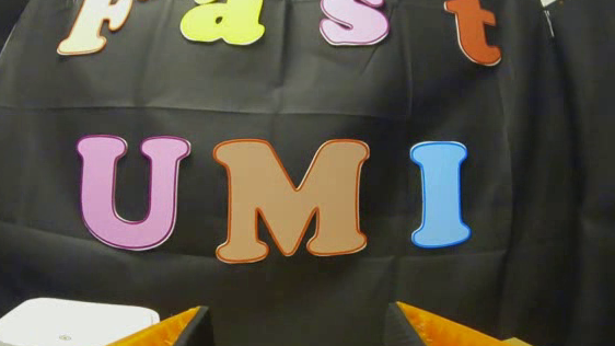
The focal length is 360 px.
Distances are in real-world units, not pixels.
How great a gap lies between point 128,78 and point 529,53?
102.4cm

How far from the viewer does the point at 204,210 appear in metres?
0.711

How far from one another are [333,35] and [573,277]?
0.875 m

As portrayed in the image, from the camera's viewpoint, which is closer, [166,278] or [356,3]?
[166,278]

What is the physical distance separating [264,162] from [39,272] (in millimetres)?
672

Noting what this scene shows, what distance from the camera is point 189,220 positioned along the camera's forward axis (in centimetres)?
70.9

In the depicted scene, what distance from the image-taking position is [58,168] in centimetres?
70.1

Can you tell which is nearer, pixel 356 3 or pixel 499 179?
pixel 499 179

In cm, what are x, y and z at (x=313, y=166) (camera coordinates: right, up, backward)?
(1.3, 1.4, -72.9)

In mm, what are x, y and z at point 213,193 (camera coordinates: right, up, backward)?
(-198, -51, -714)

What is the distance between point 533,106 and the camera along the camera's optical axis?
699 mm

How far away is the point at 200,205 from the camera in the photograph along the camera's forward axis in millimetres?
712

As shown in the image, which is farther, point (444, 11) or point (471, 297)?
point (444, 11)

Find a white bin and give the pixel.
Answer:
(71,329)

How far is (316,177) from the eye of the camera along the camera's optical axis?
72.8 cm

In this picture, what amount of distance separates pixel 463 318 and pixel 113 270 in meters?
0.815

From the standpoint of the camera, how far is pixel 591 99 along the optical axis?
0.588 m

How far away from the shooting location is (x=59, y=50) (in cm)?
74.4
